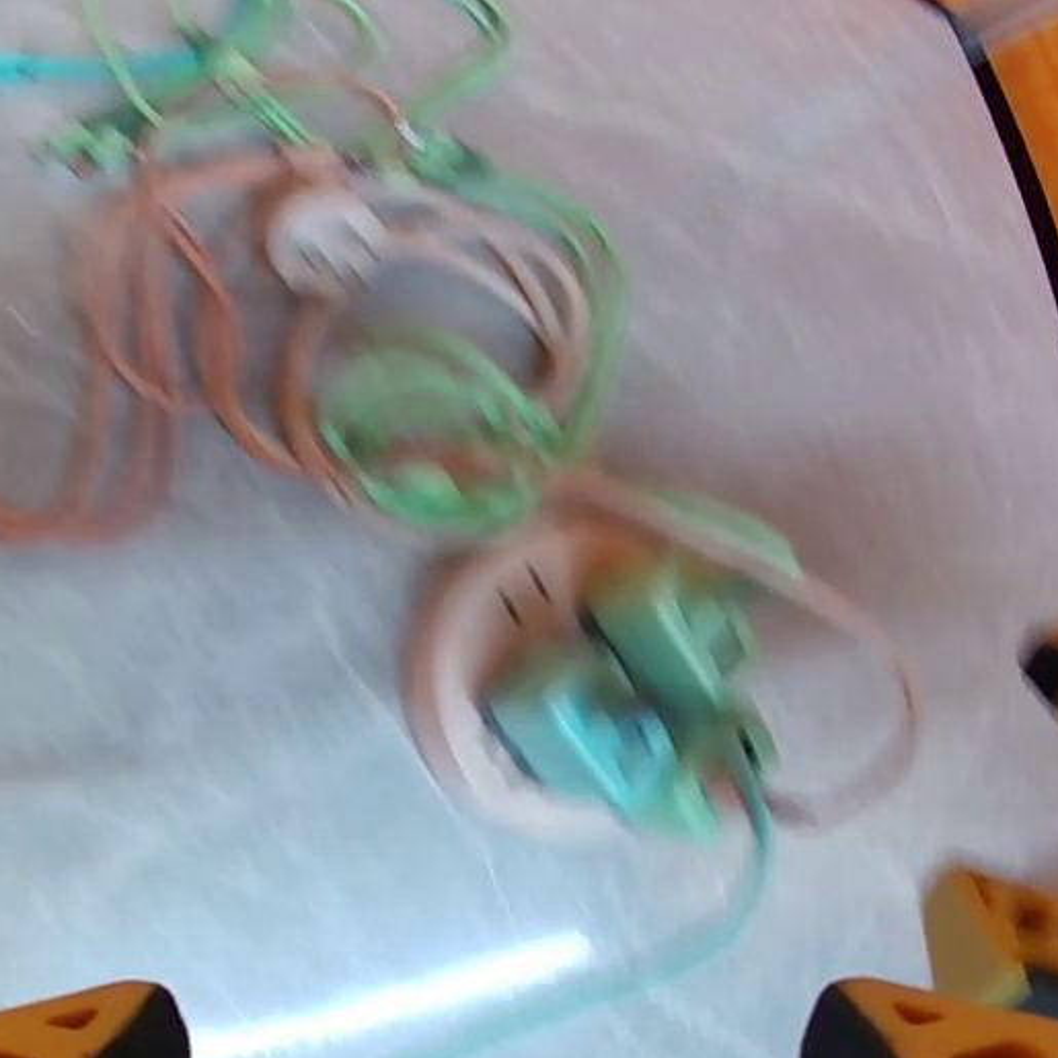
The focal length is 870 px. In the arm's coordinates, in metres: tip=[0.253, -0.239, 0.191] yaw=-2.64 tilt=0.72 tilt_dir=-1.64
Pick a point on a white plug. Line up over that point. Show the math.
White plug: pixel (325, 237)
Where the gripper would land: (231, 810)
Gap right in the image ≈ 0.022 m
Gap up in the image ≈ 0.192 m
Image right, in the arm's axes = (cos(yaw), sin(yaw)) = (cos(-2.64), sin(-2.64)) = (-0.877, -0.481)
Image up, in the arm's axes = (-sin(yaw), cos(yaw)) = (0.481, -0.877)
Move = gap right × image right + gap up × image up = 0.022 × (-0.877, -0.481) + 0.192 × (0.481, -0.877) = (0.073, -0.179) m
New position = tip + move = (0.253, -0.239) + (0.073, -0.179) = (0.326, -0.418) m
Length of the move = √(0.073² + (-0.179)²) = 0.193 m
Lined up to begin with (within 0.02 m)? 0.193 ≥ 0.02, so no
